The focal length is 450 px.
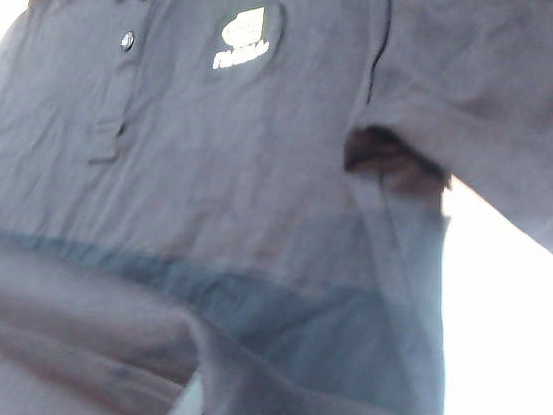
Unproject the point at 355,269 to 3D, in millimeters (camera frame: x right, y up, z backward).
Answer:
(31, -24, -177)

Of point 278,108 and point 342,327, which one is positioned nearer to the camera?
point 342,327

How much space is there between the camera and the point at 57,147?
344mm

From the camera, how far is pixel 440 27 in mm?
185

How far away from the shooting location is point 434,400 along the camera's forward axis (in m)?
0.148

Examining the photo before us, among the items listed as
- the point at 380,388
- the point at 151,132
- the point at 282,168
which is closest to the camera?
the point at 380,388

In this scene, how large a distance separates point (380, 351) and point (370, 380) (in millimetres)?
11

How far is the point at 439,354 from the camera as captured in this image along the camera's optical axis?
0.496 ft

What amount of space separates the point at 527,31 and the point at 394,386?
136 millimetres

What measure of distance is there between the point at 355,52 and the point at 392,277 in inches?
4.18

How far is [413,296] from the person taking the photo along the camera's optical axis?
160 mm

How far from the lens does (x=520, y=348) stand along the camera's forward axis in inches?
5.51

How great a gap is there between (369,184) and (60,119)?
27.8 cm

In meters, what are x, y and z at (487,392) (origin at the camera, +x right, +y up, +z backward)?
(0.064, -0.056, -0.141)

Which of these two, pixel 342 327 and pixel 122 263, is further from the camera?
pixel 122 263

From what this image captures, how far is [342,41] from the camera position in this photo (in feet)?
0.711

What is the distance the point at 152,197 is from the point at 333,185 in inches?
4.58

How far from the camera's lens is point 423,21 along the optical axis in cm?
19.0

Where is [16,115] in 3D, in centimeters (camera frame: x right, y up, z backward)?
(-23.6, 8.3, -41.0)

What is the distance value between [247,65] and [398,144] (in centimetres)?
10.9

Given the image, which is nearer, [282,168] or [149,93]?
[282,168]

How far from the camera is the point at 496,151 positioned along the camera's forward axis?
0.155 metres

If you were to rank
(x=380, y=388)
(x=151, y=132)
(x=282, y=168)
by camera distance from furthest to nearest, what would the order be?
(x=151, y=132), (x=282, y=168), (x=380, y=388)
